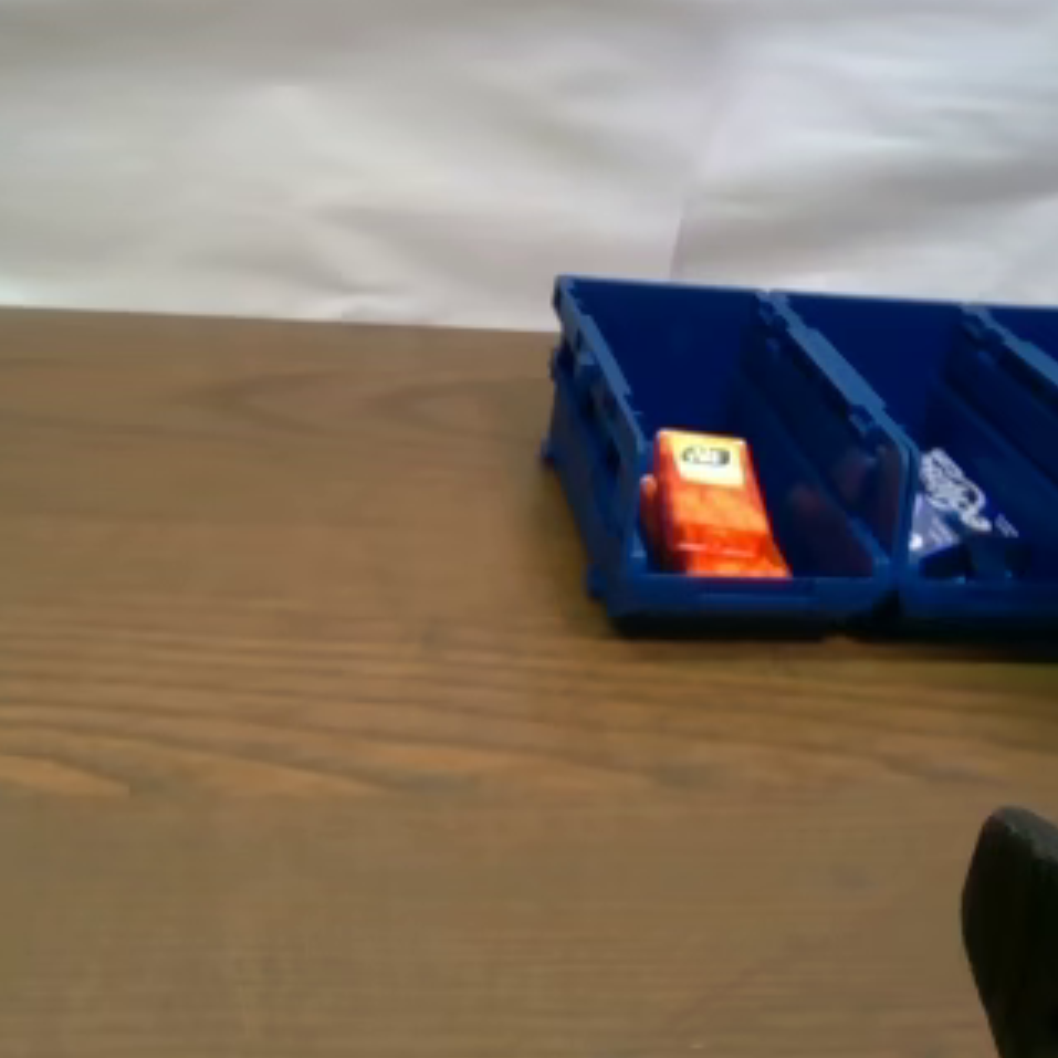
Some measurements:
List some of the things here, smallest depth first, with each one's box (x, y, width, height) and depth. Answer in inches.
orange box: [640, 431, 149, 146]; 15.7 in
blue and white packet: [909, 448, 113, 132]; 17.0 in
blue plastic bin: [544, 279, 365, 345]; 19.7 in

